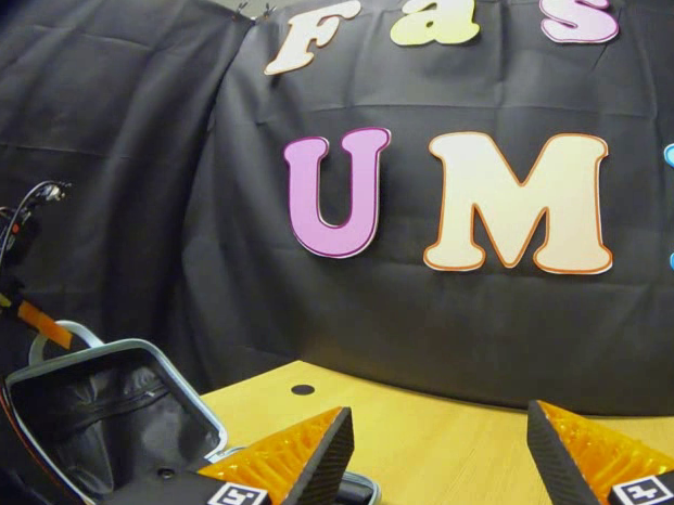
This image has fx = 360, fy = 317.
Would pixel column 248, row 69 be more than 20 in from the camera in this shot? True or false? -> True
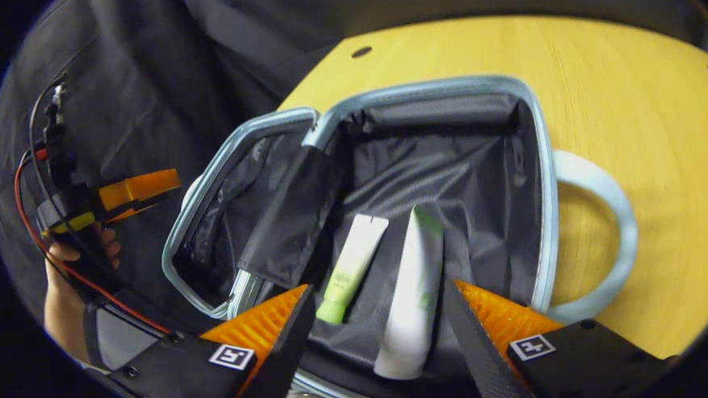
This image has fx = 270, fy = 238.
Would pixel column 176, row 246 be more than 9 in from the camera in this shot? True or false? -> True
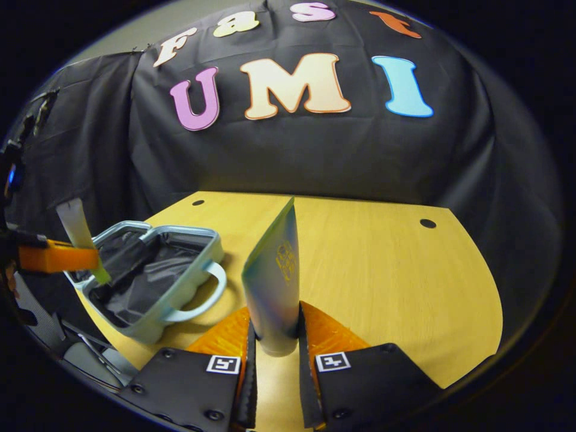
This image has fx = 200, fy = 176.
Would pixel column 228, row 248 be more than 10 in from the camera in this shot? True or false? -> True
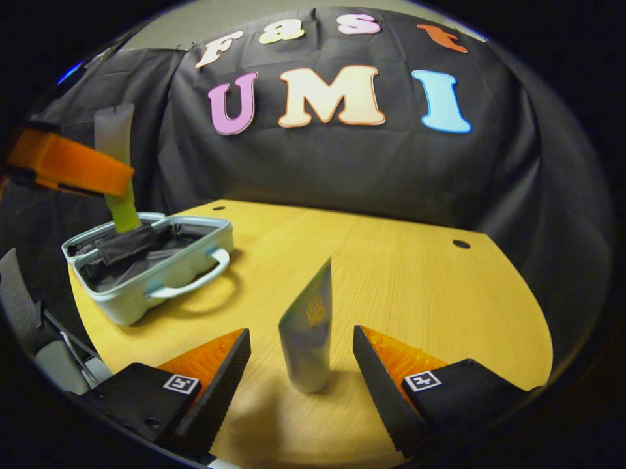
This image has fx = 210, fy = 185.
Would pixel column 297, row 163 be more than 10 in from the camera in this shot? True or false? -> True
